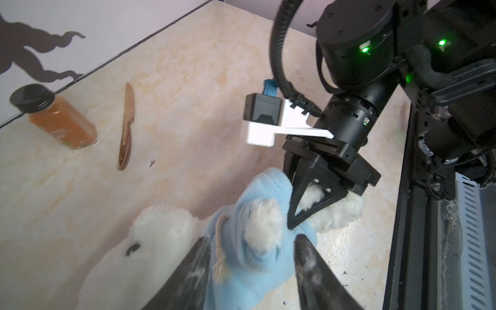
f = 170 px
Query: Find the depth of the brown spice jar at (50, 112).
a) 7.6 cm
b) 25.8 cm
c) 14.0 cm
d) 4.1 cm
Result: b
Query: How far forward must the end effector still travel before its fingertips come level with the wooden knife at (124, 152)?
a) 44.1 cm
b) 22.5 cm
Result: b
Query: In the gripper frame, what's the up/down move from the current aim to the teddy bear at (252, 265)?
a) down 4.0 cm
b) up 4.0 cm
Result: a
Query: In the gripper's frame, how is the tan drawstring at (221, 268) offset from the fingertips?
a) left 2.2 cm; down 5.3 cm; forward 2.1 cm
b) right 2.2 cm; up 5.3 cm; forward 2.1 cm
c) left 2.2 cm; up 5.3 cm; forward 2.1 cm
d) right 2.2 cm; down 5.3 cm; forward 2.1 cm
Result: a
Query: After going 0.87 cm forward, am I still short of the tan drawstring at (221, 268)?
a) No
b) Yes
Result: b
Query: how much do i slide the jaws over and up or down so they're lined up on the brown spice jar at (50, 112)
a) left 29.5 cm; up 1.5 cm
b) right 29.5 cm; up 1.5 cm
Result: a
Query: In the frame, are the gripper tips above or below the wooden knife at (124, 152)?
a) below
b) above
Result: a
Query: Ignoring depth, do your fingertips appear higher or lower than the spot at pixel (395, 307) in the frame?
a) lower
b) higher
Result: b
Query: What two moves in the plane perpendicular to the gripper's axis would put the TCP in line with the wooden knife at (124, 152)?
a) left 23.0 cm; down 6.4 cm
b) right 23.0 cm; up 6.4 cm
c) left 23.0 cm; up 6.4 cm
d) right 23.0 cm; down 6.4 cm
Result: a
